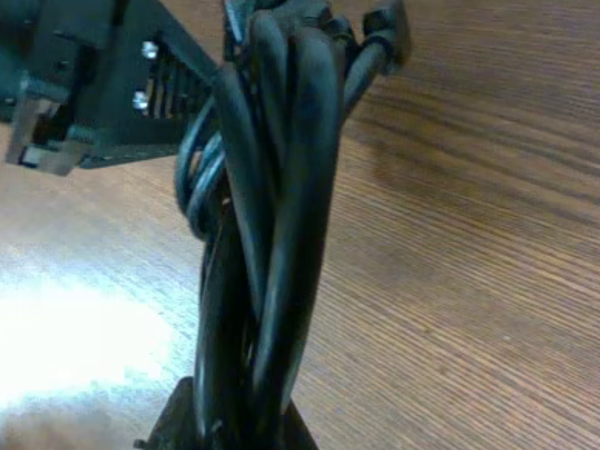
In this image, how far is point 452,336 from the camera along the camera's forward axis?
222 mm

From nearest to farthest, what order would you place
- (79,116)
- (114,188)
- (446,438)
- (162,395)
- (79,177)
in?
(79,116) < (446,438) < (162,395) < (114,188) < (79,177)

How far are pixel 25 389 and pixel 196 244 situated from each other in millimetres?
191

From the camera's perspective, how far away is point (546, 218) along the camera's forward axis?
215 millimetres

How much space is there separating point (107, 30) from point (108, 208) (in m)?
0.224

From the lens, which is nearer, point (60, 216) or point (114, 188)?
point (114, 188)

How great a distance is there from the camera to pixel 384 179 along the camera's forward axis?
25.3 centimetres

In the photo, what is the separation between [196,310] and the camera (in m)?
0.293

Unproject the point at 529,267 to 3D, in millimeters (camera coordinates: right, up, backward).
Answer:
(92, -17, -213)

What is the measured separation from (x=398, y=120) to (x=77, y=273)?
0.252m

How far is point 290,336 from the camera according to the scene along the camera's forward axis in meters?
0.078

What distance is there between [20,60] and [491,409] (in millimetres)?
217

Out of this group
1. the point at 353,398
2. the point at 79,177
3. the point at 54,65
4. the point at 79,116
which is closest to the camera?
the point at 54,65

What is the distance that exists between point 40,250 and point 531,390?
35.4 cm

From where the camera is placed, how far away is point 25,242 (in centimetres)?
40.2

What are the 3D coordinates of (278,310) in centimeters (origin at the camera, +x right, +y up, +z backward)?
(-0.4, -1.3, -7.8)

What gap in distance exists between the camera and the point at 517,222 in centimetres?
22.0

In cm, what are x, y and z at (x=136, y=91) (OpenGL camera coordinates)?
(-6.1, 4.9, -17.9)

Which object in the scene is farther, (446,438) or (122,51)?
(446,438)

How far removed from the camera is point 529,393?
203 mm

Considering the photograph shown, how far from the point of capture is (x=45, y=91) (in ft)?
0.457

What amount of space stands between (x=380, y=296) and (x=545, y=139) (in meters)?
0.097

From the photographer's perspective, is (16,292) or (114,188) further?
(16,292)
